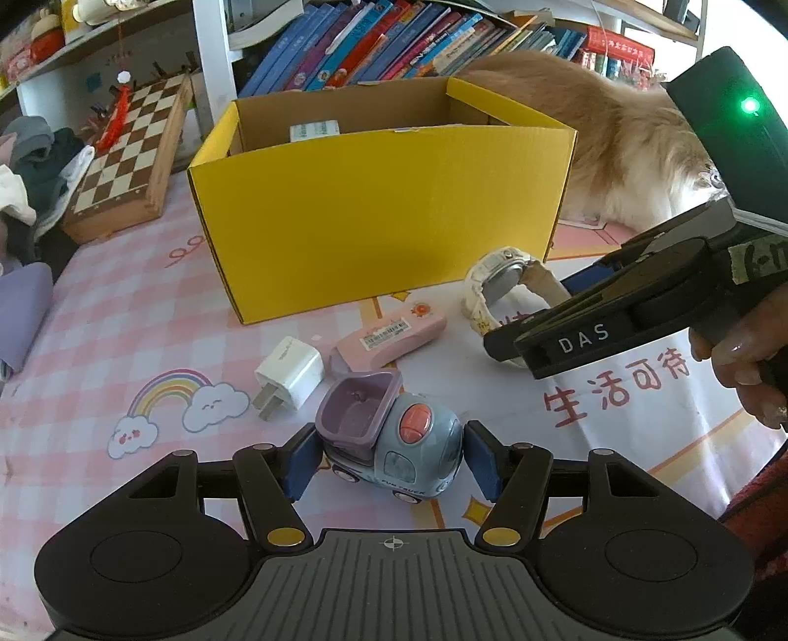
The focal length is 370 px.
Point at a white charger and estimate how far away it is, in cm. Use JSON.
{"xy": [291, 373], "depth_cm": 18.2}
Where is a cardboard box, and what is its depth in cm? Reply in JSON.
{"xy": [389, 205], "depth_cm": 20.4}
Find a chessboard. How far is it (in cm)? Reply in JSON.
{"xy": [121, 190], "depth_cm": 31.9}
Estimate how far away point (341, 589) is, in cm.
4.7
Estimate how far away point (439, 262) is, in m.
0.248
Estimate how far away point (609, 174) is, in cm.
31.6
